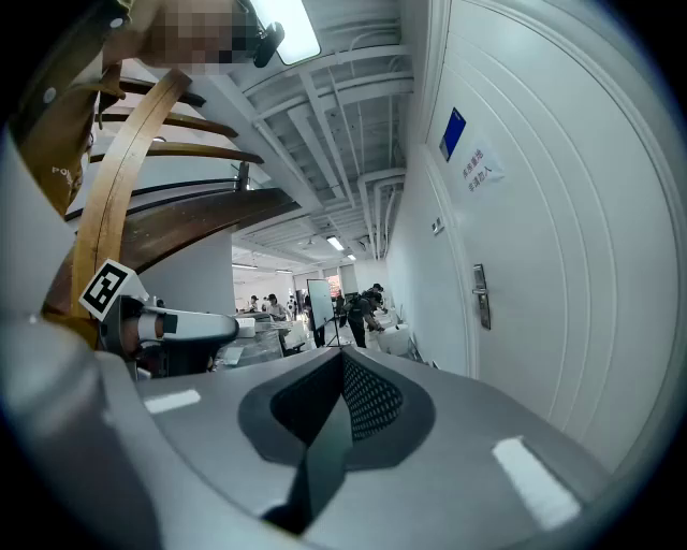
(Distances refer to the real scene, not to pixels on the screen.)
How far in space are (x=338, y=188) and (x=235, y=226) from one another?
5.931 feet

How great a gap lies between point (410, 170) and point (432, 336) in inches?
71.51

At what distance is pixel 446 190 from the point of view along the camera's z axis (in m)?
0.842

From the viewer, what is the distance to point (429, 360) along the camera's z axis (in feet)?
6.165

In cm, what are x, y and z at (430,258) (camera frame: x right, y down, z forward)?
(80.8, -12.6, 140.2)

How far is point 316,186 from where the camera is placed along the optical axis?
203.4 cm

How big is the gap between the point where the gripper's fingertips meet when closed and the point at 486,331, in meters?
0.966

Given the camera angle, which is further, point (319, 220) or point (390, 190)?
point (319, 220)

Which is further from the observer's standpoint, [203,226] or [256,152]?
[256,152]

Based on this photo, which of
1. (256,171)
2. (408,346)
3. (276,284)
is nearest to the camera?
(256,171)

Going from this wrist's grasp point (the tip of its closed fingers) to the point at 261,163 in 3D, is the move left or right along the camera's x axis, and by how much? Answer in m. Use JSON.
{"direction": "left", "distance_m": 0.725}

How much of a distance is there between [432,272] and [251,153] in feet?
6.298

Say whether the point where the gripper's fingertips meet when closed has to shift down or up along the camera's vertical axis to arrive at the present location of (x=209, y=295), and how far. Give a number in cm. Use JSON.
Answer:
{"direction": "down", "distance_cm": 27.5}

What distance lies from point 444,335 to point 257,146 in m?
2.281

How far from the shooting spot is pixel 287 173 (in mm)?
1410

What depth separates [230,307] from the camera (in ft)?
7.037

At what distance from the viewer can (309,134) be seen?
3.290 ft

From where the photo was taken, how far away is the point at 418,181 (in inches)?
48.68

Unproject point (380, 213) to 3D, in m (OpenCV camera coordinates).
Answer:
(0.618, -0.998, 2.630)

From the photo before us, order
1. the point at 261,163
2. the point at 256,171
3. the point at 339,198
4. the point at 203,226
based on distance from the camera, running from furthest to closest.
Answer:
the point at 256,171
the point at 339,198
the point at 261,163
the point at 203,226

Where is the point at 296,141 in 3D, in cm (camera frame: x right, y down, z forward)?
(-45.1, -124.6, 126.7)

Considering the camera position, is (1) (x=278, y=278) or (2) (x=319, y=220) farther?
(1) (x=278, y=278)

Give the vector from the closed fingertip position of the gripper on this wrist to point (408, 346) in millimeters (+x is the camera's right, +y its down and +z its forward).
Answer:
(1279, 1425, 2816)

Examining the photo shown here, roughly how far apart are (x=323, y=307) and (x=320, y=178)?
7.252 ft

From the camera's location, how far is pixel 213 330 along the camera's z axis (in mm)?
138

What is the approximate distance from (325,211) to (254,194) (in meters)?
1.249

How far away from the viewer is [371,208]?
7.526 feet
